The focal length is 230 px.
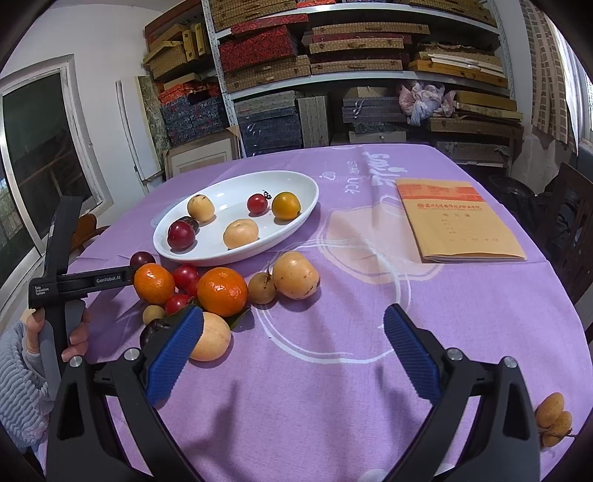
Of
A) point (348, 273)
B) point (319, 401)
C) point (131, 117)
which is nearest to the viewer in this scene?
point (319, 401)

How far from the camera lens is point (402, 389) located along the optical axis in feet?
0.389

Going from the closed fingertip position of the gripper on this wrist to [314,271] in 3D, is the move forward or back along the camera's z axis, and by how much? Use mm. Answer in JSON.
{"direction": "forward", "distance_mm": 63}

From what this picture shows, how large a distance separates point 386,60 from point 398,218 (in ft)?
3.962

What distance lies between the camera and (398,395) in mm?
116

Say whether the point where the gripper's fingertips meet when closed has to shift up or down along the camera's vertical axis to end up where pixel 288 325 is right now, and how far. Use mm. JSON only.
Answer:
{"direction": "down", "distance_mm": 32}

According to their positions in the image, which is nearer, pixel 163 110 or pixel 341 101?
pixel 341 101

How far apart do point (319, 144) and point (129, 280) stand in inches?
53.30

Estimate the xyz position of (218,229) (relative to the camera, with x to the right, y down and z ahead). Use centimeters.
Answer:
(-11.2, -2.2, 32.7)

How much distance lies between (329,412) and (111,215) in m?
1.582

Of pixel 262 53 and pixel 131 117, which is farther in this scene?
pixel 131 117

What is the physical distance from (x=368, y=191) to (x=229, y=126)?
1.344 meters

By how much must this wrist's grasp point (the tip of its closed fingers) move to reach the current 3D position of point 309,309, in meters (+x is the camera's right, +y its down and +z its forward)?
(0.013, 0.021, 0.064)

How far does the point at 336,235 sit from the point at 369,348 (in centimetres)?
14.9

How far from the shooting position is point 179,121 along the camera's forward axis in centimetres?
138.5

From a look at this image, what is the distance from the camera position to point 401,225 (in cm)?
26.7

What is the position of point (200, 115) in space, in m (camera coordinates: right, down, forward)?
(-0.665, -0.923, 1.347)

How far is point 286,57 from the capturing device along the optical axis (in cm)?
94.7

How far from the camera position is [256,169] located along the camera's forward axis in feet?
1.893

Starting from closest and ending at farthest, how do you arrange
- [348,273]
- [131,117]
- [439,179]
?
[348,273] < [439,179] < [131,117]

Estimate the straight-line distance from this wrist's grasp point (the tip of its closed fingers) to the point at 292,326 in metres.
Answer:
0.062

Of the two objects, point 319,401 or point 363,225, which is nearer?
point 319,401

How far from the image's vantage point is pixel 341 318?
180 mm

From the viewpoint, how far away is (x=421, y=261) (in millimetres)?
210

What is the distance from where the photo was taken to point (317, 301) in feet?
0.654

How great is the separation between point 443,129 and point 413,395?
1.320 meters

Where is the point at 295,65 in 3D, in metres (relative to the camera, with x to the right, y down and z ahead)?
(0.017, -1.017, 0.995)
